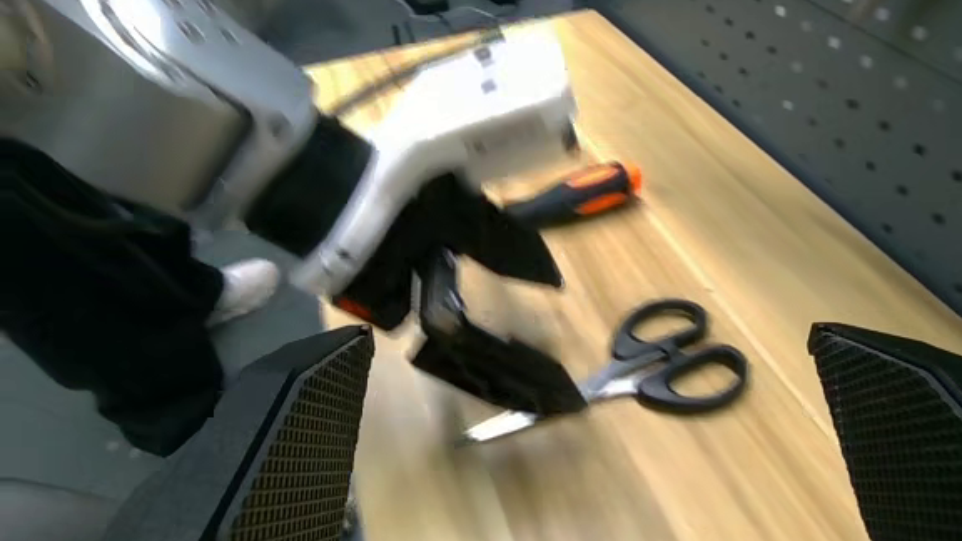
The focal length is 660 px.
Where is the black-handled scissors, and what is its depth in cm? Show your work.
Location: (628, 376)
Edge pixels: (611, 349), (747, 364)
Size in the image = √((747 - 611)² + (364 - 349)²) = 137 px
Actual size ≈ 6.2 cm
Depth = focal length · actual size / size in the image = 660 · 6.2 / 137 = 29.9 cm
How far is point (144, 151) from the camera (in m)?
0.181
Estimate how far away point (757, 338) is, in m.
0.319
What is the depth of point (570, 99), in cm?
19.7
